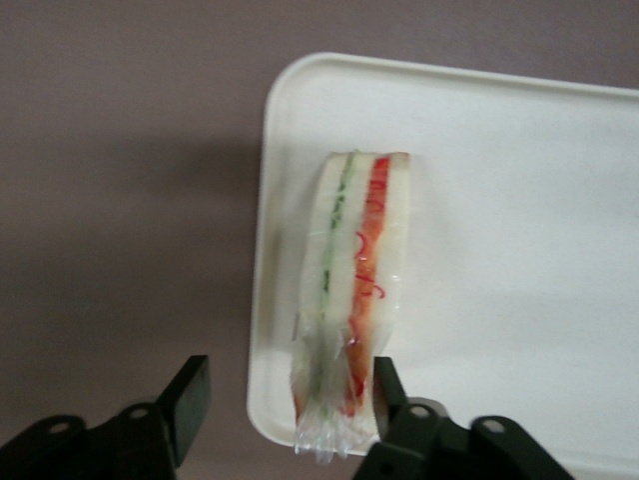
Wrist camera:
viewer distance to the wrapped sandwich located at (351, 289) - 6.6 in
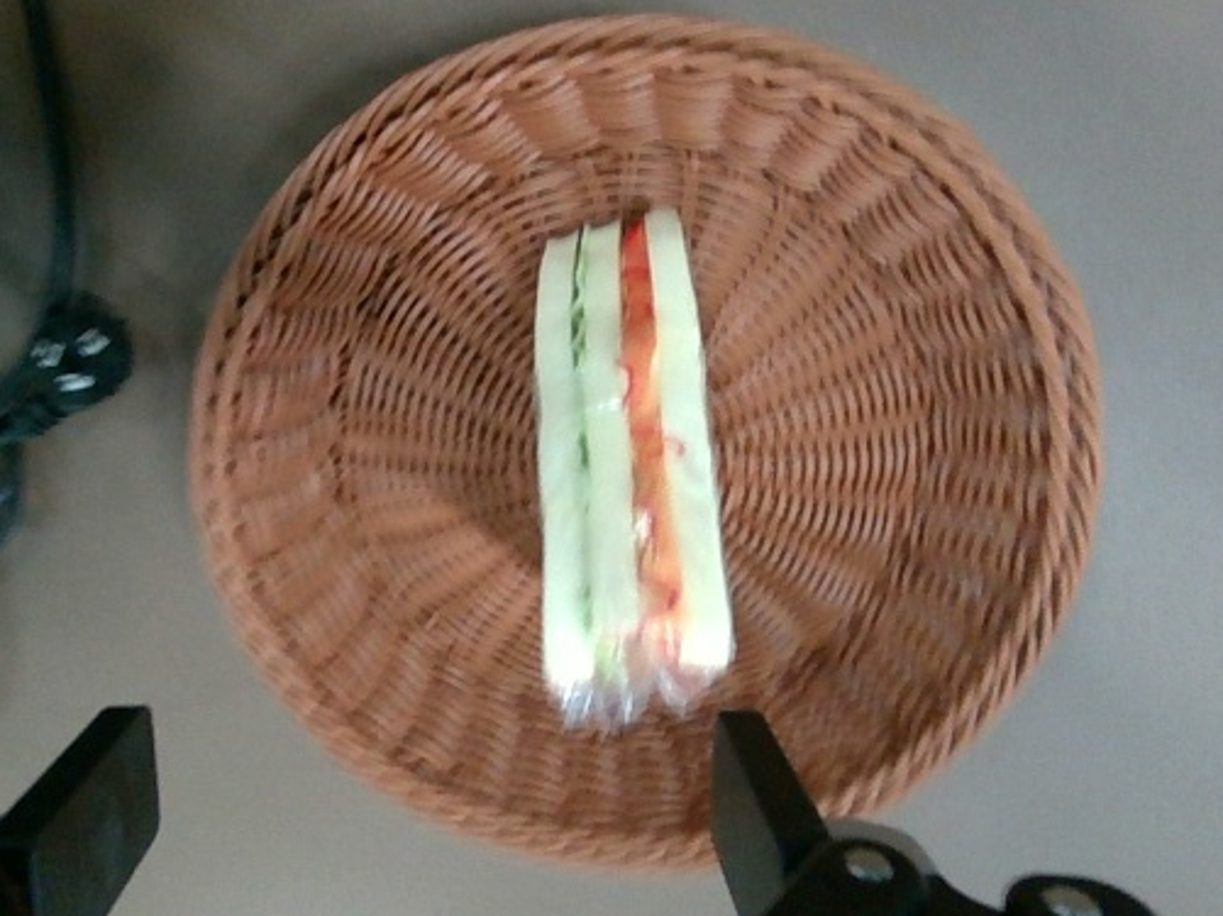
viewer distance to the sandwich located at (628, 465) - 10.5 in
